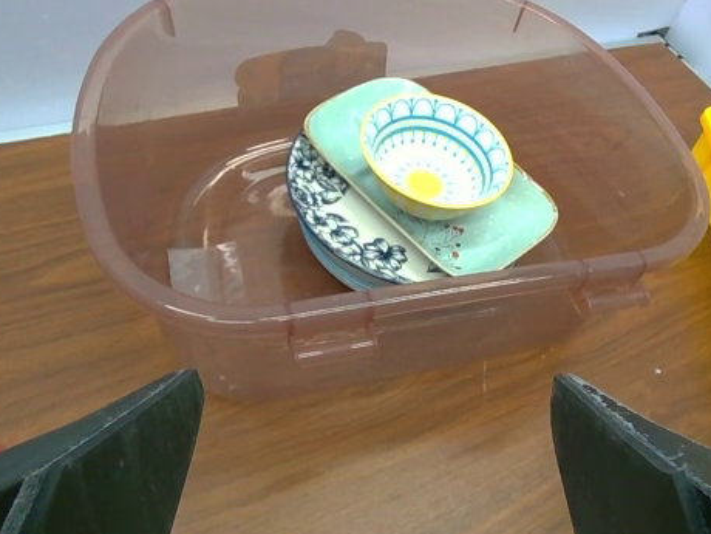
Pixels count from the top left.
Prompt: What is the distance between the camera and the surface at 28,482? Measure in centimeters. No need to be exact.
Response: about 8 centimeters

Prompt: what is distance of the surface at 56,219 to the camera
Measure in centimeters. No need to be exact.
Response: about 52 centimeters

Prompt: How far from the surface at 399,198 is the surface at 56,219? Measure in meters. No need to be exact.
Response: about 0.29 meters

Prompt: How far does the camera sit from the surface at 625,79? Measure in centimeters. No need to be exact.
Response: about 47 centimeters

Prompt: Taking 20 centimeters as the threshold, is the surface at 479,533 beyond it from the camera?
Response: yes

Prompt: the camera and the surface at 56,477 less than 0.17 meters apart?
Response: yes

